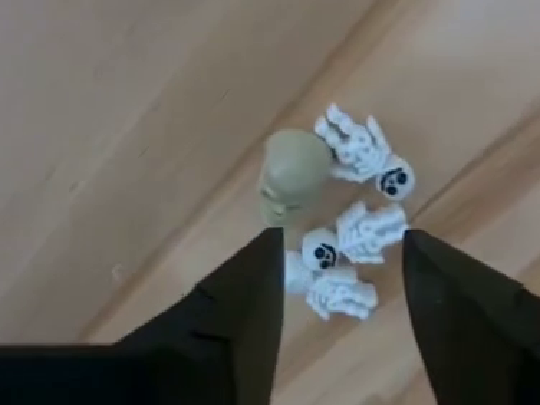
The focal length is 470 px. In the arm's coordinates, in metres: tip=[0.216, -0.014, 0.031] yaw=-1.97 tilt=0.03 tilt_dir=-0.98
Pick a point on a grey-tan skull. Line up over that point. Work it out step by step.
Grey-tan skull: pixel (292, 178)
Where the gripper would land: (333, 188)
Error right in the picture ≈ -0.012 m
Error up in the picture ≈ 0.010 m
Picture right, in the arm's axes = (cos(yaw), sin(yaw)) = (cos(-1.97), sin(-1.97)) = (-0.389, -0.921)
Picture up, in the arm's axes = (-sin(yaw), cos(yaw)) = (0.921, -0.389)
Move = error right * picture right + error up * picture up = -0.012 * (-0.389, -0.921) + 0.010 * (0.921, -0.389) = (0.014, 0.007) m
Goal = tip + move = (0.216, -0.014) + (0.014, 0.007) = (0.230, -0.007) m
Length of the move = sqrt(0.014^2 + 0.007^2) = 0.016 m
Lined up to begin with (within 0.02 m)? 0.016 < 0.02, so yes
